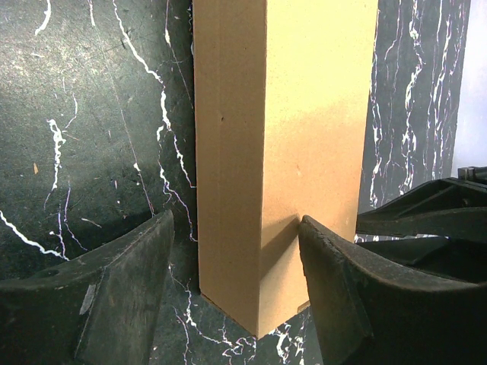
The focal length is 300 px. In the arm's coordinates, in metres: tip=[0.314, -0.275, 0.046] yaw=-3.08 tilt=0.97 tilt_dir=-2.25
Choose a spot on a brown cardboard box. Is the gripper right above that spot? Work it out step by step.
Brown cardboard box: at (283, 65)
Spot straight below the gripper: (234, 222)
Offset right in the picture ~ 0.005 m
Offset up in the picture ~ 0.072 m
Picture right, in the arm's axes = (cos(yaw), sin(yaw)) = (cos(-3.08), sin(-3.08)) = (-0.998, -0.062)
Picture up, in the arm's axes = (-sin(yaw), cos(yaw)) = (0.062, -0.998)
Move = offset right * picture right + offset up * picture up = 0.005 * (-0.998, -0.062) + 0.072 * (0.062, -0.998) = (-0.001, -0.072) m
Target = tip + move = (0.314, -0.275) + (-0.001, -0.072) = (0.313, -0.347) m
Length of the move = sqrt((-0.001)**2 + (-0.072)**2) = 0.072 m
Lined up (within 0.02 m)? 0.072 >= 0.02, so no
